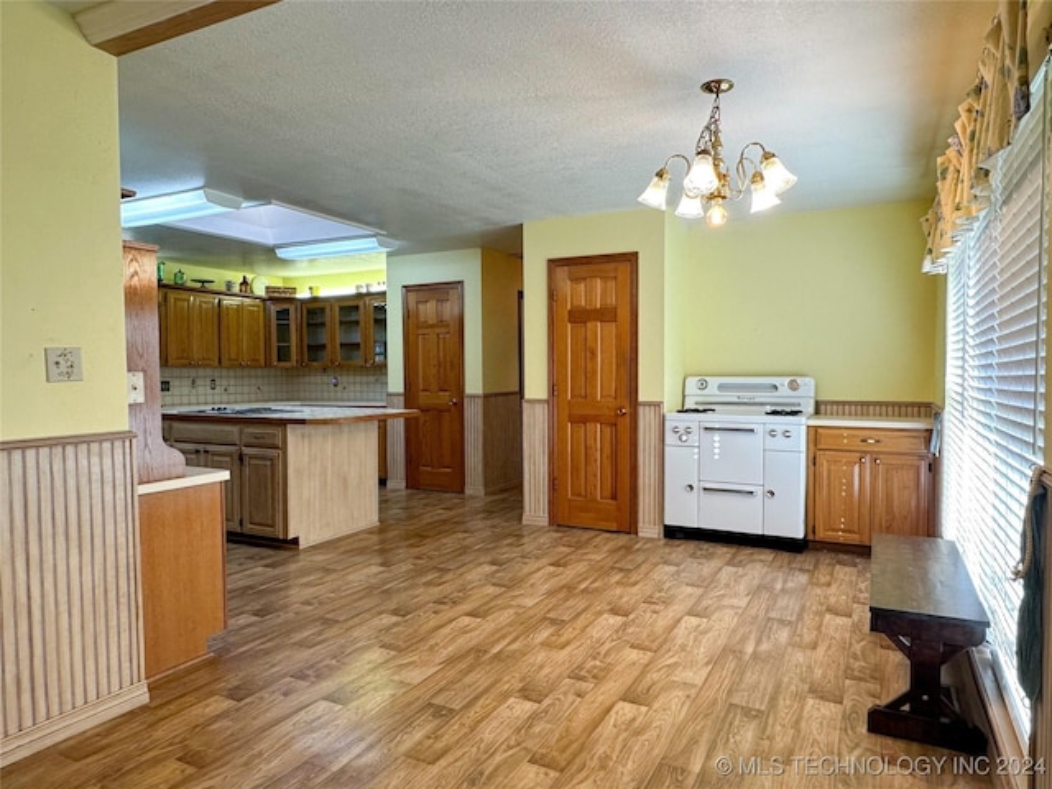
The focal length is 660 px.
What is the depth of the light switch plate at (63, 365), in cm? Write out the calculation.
Edge pixels: (45, 365), (82, 365)
Physical size ≈ 12.2 cm
Size in pixels = 82 - 45 = 37 px
Depth = focal length · physical size / size in pixels = 660 · 12.2 / 37 = 217.6 cm
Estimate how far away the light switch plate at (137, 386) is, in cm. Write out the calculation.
Edge pixels: (135, 371), (136, 405)
Physical size ≈ 13.9 cm
Size in pixels = √((136 - 135)² + (405 - 371)²) = 34 px
Depth = focal length · physical size / size in pixels = 660 · 13.9 / 34 = 269.8 cm
